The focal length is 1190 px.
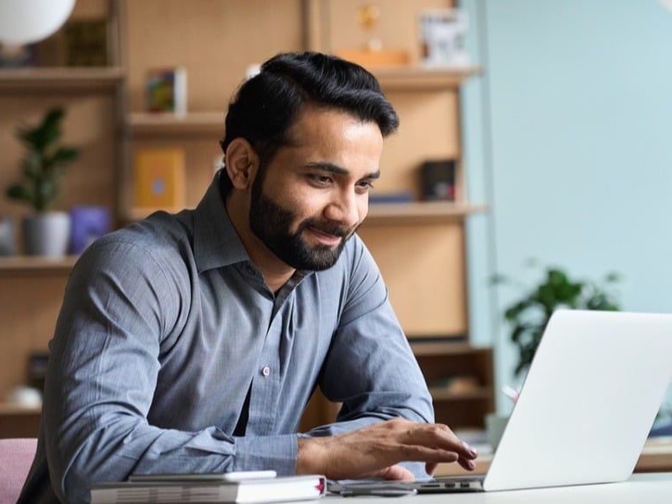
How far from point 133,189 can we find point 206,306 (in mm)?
3319

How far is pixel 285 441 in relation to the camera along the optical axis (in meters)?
1.51

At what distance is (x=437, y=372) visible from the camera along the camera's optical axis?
510 cm

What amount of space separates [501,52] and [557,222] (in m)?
0.80

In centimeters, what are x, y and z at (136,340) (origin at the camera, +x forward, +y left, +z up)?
(160, 27, -12)

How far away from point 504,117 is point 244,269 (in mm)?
3604

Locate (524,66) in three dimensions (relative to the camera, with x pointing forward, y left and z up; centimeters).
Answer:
(530, -84, 83)

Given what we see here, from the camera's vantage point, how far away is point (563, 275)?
4.27 metres

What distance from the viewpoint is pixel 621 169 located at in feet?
17.4

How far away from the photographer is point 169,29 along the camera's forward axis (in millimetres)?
5090

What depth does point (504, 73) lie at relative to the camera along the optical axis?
529cm

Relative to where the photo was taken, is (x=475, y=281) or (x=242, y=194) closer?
(x=242, y=194)

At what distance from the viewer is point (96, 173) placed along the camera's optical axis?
199 inches

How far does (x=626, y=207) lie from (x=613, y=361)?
393cm

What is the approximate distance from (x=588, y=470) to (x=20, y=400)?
3550 millimetres

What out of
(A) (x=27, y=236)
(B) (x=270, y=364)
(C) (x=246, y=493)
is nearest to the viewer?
(C) (x=246, y=493)

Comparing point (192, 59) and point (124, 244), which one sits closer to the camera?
point (124, 244)

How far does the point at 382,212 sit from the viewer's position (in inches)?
189

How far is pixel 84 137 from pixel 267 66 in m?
3.27

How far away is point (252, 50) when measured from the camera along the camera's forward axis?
5.11 metres

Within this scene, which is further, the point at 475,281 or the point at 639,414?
the point at 475,281

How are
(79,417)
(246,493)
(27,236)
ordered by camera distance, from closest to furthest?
1. (246,493)
2. (79,417)
3. (27,236)

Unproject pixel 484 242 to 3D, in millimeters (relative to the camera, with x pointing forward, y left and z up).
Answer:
(5212, -654, 44)
